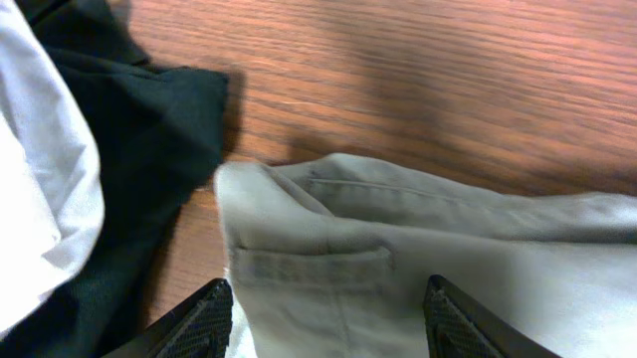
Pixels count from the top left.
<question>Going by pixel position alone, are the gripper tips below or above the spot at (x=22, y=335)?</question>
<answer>above</answer>
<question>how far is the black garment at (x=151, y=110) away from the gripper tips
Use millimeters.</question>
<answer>117 mm</answer>
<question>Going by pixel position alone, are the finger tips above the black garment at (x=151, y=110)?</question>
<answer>no</answer>
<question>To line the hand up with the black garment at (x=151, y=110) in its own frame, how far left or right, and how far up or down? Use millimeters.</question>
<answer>79 mm left; 35 mm up</answer>
